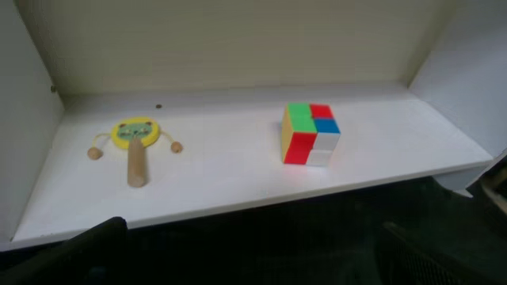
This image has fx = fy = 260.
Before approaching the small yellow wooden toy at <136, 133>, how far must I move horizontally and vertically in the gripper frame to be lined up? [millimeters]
left 133mm / down 52mm
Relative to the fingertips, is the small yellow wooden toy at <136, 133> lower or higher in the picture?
higher
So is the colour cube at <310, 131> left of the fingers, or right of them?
right
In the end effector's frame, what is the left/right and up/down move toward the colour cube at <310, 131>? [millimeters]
right 55mm / down 37mm
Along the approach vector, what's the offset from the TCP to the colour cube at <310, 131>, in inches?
around 6.4in
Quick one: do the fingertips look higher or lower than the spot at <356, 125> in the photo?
lower
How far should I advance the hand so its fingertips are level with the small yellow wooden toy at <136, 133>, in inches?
around 7.3in
